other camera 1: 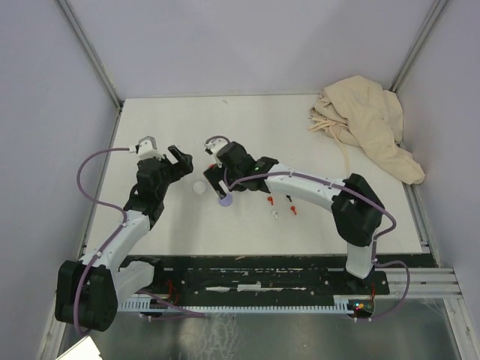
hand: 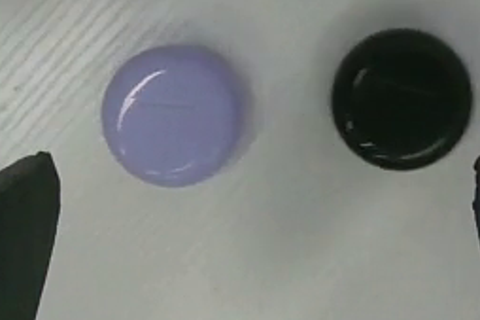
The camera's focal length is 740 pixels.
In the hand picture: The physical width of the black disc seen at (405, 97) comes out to 4.7 centimetres.
